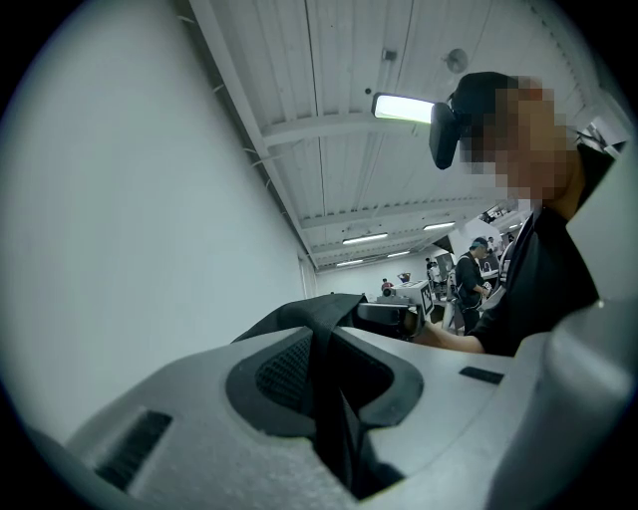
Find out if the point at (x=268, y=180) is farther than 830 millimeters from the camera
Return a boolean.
true

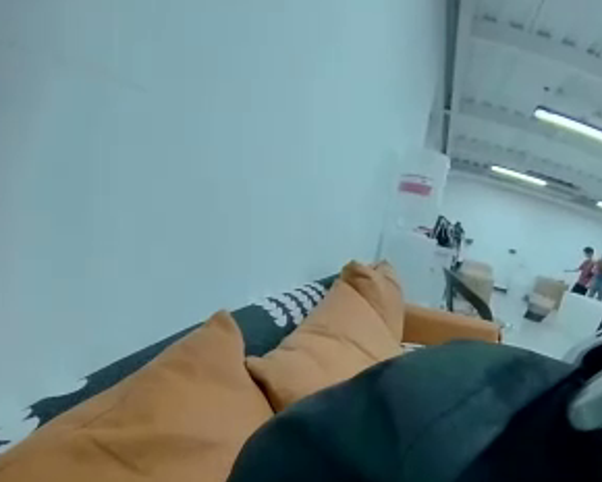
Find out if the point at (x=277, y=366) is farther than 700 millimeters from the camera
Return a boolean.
false

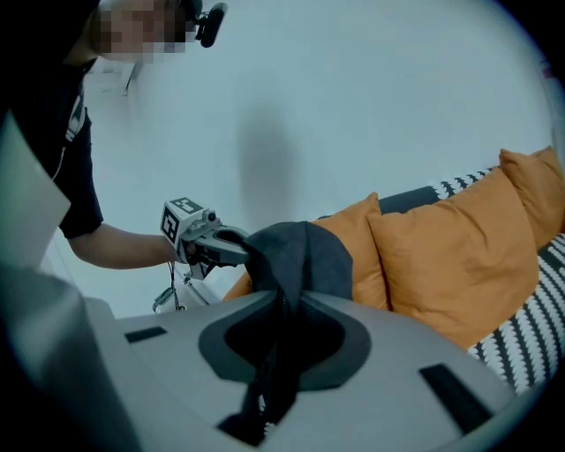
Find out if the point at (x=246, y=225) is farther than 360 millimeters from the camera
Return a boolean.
true

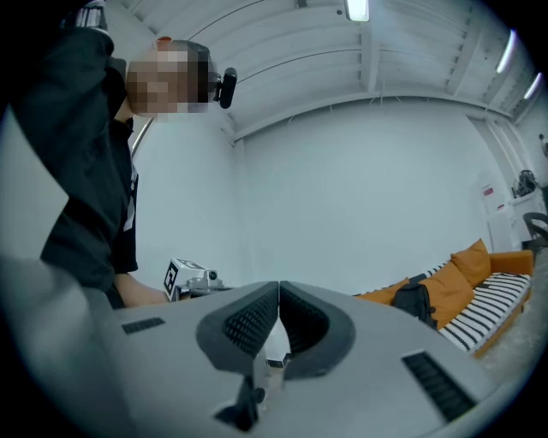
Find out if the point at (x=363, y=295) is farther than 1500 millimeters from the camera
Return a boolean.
false

